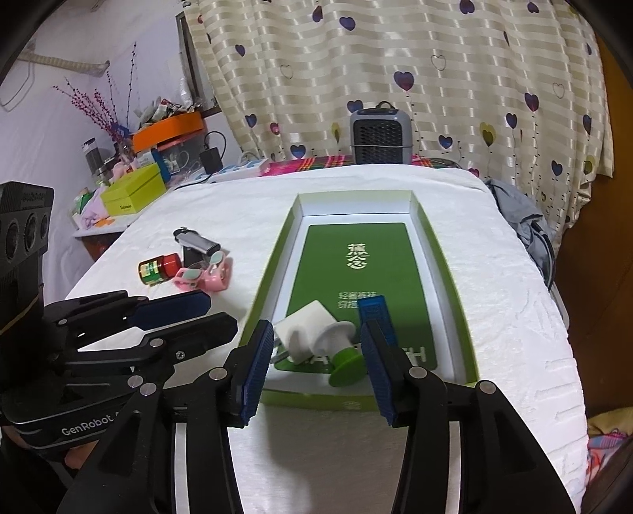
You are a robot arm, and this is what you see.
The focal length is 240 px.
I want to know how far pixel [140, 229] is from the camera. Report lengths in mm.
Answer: It's roughly 420 mm from the lens.
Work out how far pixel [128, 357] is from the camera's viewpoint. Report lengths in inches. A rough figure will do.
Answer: About 3 in.
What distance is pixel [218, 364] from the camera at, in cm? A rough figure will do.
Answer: I'd estimate 17 cm.
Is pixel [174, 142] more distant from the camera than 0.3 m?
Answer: Yes
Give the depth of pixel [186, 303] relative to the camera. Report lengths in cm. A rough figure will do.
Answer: Estimated at 14 cm.
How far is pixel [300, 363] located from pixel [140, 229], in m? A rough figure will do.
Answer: The distance is about 0.47 m.
